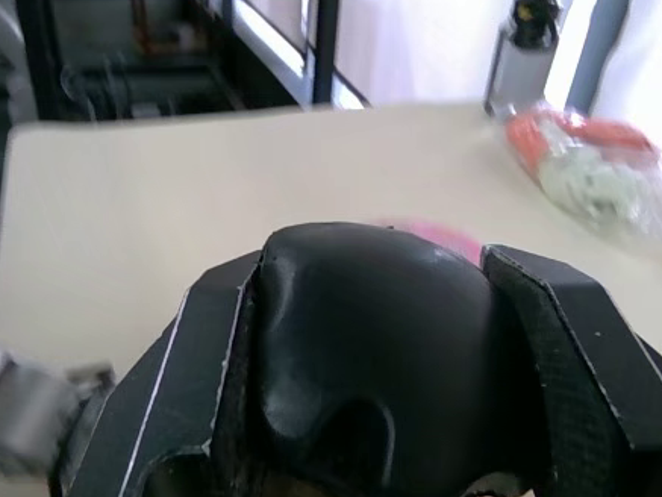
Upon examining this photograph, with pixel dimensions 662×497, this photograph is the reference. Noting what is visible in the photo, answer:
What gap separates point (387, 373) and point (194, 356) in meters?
0.022

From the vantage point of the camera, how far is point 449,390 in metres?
0.068

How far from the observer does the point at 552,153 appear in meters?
0.699

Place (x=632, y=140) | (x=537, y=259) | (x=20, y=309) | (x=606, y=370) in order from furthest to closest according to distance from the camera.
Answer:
(x=632, y=140), (x=20, y=309), (x=537, y=259), (x=606, y=370)

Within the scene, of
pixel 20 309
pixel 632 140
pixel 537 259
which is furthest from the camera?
pixel 632 140

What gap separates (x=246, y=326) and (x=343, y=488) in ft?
0.071

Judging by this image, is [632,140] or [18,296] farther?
[632,140]

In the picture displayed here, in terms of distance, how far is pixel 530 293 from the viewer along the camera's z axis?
76 mm

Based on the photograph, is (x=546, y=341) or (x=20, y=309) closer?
(x=546, y=341)

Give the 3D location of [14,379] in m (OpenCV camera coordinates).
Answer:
(-0.179, 0.074, 0.330)

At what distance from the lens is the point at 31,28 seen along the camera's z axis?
135.2cm

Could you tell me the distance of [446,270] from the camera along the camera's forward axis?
8.0 cm

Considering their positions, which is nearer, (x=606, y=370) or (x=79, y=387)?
(x=606, y=370)

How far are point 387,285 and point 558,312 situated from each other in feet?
0.067

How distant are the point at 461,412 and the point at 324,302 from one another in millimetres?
20

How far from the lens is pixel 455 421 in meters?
0.068

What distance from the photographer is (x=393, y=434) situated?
0.065 meters

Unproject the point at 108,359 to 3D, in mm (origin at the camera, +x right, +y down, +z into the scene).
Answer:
(-178, 89, 469)

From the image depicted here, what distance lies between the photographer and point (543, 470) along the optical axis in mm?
72

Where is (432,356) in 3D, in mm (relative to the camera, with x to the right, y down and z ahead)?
(12, 13, 70)

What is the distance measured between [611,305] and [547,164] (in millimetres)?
675

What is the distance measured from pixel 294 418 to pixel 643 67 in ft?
3.493

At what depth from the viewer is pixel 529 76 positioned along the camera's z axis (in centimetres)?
84.5
